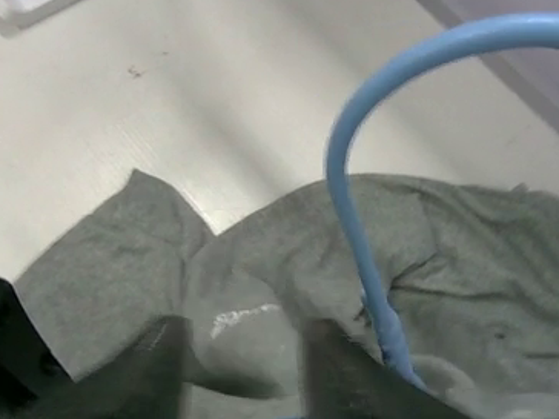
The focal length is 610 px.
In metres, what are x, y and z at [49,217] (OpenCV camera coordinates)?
(-0.199, 0.007, 0.512)

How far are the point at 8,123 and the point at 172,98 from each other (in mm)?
151

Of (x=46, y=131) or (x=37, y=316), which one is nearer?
(x=37, y=316)

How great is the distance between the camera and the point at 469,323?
51.2 centimetres

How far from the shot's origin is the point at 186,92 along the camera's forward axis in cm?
57.6

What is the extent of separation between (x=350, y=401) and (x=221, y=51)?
1.794 feet

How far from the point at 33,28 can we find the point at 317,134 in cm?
29.2

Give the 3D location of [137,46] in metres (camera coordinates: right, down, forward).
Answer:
(-0.138, -0.157, 0.588)

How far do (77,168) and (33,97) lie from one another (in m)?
0.09

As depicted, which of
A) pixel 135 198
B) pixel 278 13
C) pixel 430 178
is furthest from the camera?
pixel 278 13

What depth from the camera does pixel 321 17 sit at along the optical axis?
0.63 metres

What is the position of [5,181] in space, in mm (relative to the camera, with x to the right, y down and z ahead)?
(-241, -24, 519)

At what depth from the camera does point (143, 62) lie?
22.92 inches

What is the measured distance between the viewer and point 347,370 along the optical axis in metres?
0.10

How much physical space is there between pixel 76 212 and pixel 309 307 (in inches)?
8.55

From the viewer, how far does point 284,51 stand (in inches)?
23.96

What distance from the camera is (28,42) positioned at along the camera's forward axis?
573 mm

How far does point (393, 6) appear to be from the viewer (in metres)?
0.65

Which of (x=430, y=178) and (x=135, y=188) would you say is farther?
(x=430, y=178)

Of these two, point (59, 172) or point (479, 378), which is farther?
point (59, 172)

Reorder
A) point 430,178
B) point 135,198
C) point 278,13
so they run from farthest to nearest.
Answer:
point 278,13
point 430,178
point 135,198

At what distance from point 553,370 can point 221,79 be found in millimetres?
390

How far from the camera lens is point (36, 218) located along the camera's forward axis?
0.51 metres
